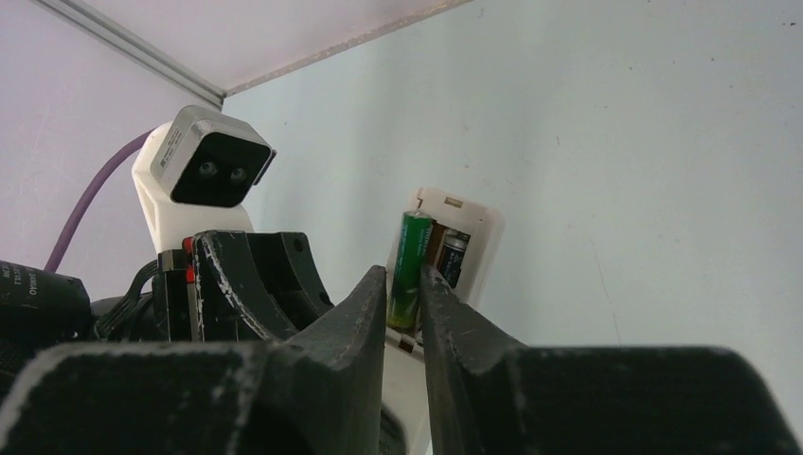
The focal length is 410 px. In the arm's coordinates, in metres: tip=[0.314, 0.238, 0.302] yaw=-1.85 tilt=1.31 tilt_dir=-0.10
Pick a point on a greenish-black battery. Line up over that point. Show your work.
Greenish-black battery: at (417, 222)
Where the gripper would land: (403, 276)
Offset right in the picture: about 0.012 m
Offset up in the picture: about 0.016 m
Picture right, in the arm's axes = (cos(yaw), sin(yaw)) = (cos(-1.85), sin(-1.85)) = (-0.276, -0.961)
Picture up, in the arm's axes = (-sin(yaw), cos(yaw)) = (0.961, -0.276)
Move = offset right * picture right + offset up * picture up = 0.012 * (-0.276, -0.961) + 0.016 * (0.961, -0.276) = (0.012, -0.016) m
Goal = tip + move = (0.314, 0.238) + (0.012, -0.016) = (0.326, 0.222) m
Length of the move = sqrt(0.012^2 + (-0.016)^2) = 0.02000 m
Lined up before moving (within 0.02 m)? 0.02000 >= 0.02, so no
